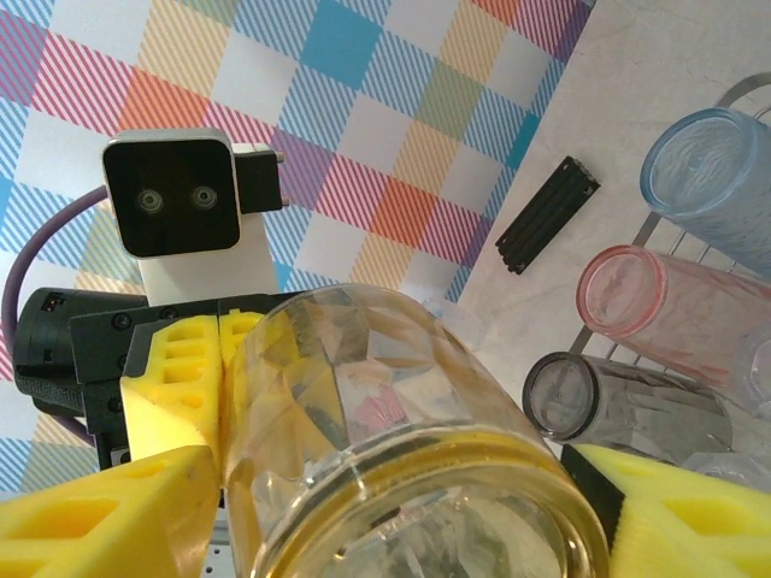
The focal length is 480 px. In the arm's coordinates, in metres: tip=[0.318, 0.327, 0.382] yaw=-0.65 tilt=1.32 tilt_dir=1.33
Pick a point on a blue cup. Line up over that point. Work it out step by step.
Blue cup: pixel (711, 169)
Where the gripper would land: (387, 469)
Offset right in the image ~ 0.032 m
Offset up in the image ~ 0.184 m
Image right, in the arm's axes = (cos(yaw), sin(yaw)) = (cos(-0.65), sin(-0.65)) = (0.796, -0.605)
Image up, in the arm's axes = (-sin(yaw), cos(yaw)) = (0.605, 0.796)
Move = offset right * image right + offset up * image up = 0.032 * (0.796, -0.605) + 0.184 * (0.605, 0.796) = (0.137, 0.127) m
Target = tip + move = (0.318, 0.327) + (0.137, 0.127) = (0.455, 0.454) m
Distance to move = sqrt(0.137**2 + 0.127**2) = 0.187 m
Lined up before the move (within 0.02 m)? 0.187 >= 0.02, so no
